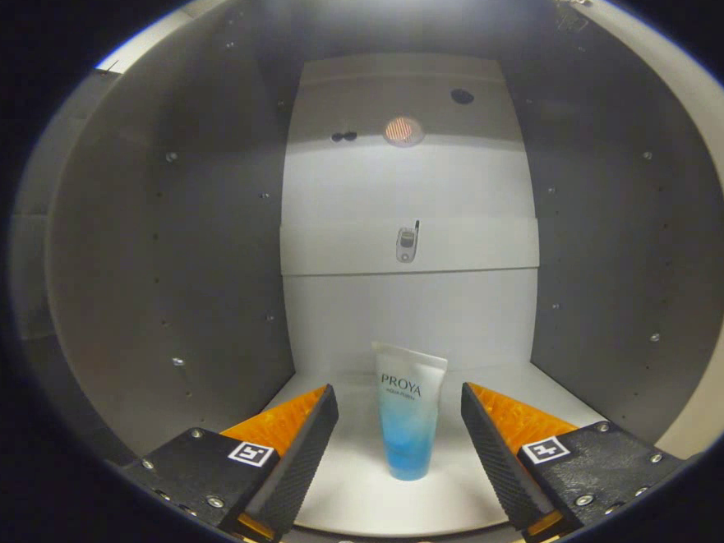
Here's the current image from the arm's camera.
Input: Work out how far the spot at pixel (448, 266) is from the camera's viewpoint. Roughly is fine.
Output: 33 centimetres.
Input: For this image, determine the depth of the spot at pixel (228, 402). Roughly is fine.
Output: 20 centimetres.
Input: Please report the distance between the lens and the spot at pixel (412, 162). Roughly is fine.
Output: 33 centimetres.
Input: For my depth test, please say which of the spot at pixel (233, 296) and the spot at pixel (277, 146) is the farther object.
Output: The spot at pixel (277, 146).
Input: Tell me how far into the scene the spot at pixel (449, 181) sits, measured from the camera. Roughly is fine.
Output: 32 centimetres.
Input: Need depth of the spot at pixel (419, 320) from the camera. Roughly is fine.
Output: 34 centimetres.
